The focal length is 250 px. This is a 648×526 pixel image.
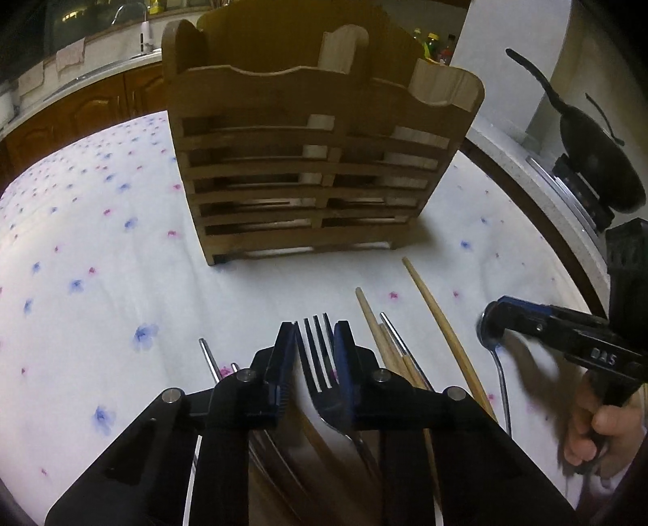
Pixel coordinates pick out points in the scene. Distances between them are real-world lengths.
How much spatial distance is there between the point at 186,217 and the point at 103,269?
7.4cm

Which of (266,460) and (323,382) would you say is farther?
(323,382)

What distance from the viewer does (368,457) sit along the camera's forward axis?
0.318 feet

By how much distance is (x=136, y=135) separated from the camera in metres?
0.232

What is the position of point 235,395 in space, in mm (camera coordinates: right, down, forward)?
(-25, 42, 70)

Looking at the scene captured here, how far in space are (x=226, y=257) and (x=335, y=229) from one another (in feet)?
0.231

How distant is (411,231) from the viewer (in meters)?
0.197

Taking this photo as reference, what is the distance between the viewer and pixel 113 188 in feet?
0.564

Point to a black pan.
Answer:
[591,154]

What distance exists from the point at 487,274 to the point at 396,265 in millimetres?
97

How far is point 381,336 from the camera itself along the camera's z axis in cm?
13.9

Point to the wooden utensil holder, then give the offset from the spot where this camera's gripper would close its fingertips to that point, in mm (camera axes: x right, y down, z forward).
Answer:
(312, 162), offset (0, -82, -24)

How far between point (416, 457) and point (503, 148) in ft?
1.620

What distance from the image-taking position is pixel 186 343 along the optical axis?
0.116 meters

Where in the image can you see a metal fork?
(329, 402)

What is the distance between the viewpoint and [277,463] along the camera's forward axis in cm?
9.0

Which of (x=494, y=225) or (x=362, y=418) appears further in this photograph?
(x=494, y=225)

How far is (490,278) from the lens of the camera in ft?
0.598

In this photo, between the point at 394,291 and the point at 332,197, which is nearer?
the point at 332,197

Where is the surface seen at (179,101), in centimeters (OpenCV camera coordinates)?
(-4.8, -5.9, 6.6)
